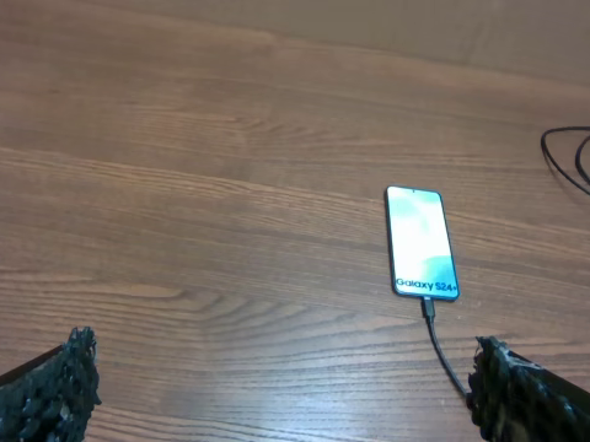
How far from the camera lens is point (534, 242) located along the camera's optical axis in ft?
1.713

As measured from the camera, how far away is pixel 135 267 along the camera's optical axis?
42.6 centimetres

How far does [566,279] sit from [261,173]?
0.405m

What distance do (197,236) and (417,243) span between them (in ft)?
0.860

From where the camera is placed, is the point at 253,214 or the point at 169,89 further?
the point at 169,89

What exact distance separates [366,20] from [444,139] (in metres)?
0.272

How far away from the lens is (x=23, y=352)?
0.361 meters

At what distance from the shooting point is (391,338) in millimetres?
418

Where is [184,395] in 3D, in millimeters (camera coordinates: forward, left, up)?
(359, 100, -159)

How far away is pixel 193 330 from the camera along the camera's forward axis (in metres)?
0.395

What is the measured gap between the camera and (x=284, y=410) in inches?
14.30

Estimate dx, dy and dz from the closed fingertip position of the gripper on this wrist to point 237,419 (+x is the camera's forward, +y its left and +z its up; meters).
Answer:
(0.259, 0.049, -0.143)

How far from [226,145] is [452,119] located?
373 mm

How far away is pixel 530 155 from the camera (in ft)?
2.055

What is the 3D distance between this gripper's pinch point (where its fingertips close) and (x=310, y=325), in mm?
328

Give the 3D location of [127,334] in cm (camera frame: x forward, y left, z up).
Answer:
(38.4, 16.3, -11.0)

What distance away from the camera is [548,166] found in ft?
2.028

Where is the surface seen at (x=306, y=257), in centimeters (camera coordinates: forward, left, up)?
(46.3, -1.3, -4.2)

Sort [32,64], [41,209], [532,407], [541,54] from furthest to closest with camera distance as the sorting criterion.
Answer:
[541,54] > [32,64] > [41,209] > [532,407]

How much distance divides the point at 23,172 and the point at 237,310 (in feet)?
1.042

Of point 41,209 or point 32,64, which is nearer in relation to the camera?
point 41,209

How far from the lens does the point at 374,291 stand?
17.60 inches

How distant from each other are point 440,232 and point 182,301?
318mm

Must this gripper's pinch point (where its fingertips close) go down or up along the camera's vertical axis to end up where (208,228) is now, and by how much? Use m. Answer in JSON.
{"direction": "up", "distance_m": 0.024}

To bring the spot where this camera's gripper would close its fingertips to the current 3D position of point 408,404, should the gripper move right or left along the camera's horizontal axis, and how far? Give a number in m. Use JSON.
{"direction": "right", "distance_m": 0.111}

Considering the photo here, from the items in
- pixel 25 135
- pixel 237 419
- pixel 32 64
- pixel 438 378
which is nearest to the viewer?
pixel 237 419

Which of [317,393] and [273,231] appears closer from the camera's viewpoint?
[317,393]
